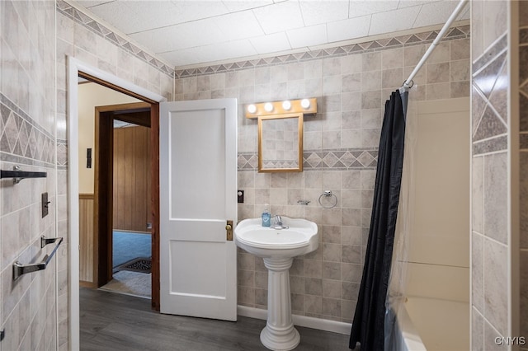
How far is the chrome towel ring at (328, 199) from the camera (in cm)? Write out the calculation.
Edges: (318, 199), (337, 199)
Actual span ≈ 16.2 cm
Apparent span = 337 - 318 = 19 px
Focal length ≈ 240 px
Distance from the camera = focal length * actual span / apparent span = 240 * 16.2 / 19 = 204.6 cm
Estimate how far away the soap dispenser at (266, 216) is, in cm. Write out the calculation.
Edges: (266, 203), (266, 227)
Actual span ≈ 20.2 cm
Apparent span = 227 - 203 = 24 px
Distance from the camera = focal length * actual span / apparent span = 240 * 20.2 / 24 = 202.0 cm
